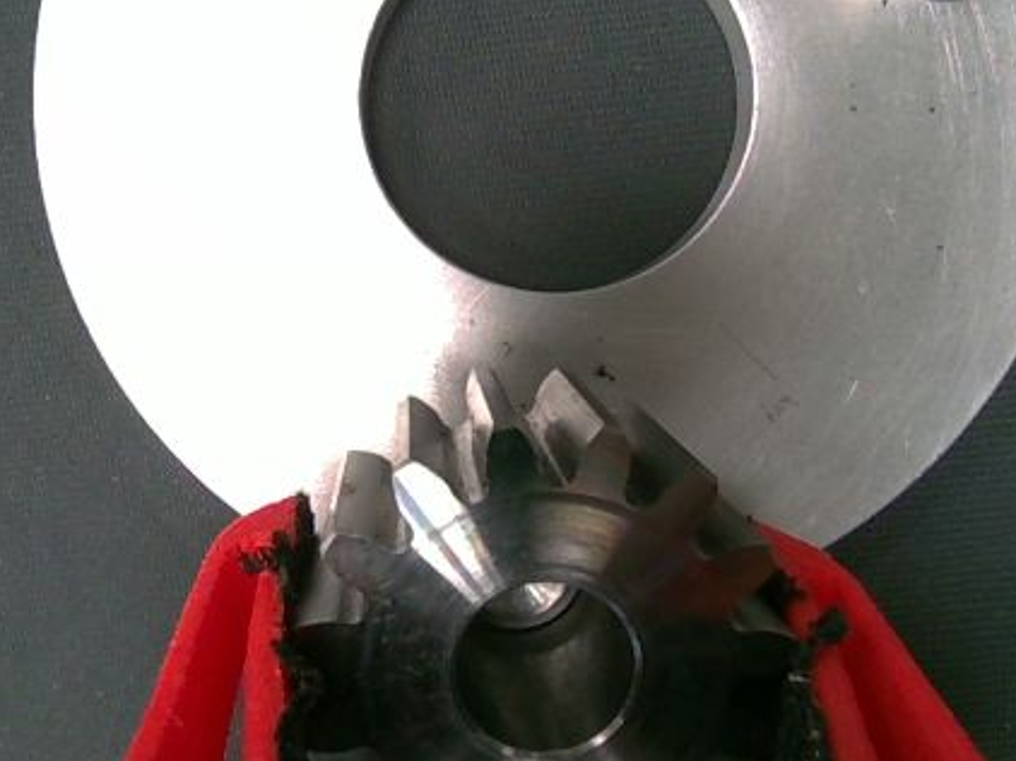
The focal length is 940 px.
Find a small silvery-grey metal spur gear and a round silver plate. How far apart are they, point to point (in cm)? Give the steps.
Small silvery-grey metal spur gear: at (535, 617), depth: about 8.3 cm
Round silver plate: at (851, 302), depth: about 11.7 cm
Gap across the image: about 5.2 cm
Depth gap = 11.7 - 8.3 = 3.4 cm
Straight-line distance = sqrt(gap across the image^2 + depth gap^2) = sqrt(5.2^2 + 3.4^2) = 6.2 cm
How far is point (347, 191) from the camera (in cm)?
11.8
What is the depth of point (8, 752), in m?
0.130
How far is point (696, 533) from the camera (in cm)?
7.9
